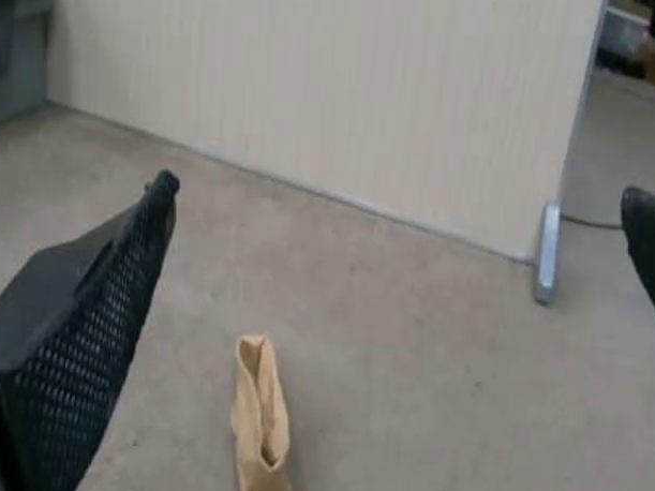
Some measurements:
Would you say pixel (180, 150) sits under 2.1 m away from the camera? Answer yes or no.
Yes

Can you tell how far pixel (371, 20) is from the camera (meters)? No need to be exact. Leave out the unit.
1.07

How far is pixel (218, 208) from me, looking through this camera (meters)? No need to be exact. Leave out the unit.
1.07

Find the distance between pixel (33, 189) and the camera. In meters, please. No need to be exact. Leave out the unit.
1.02

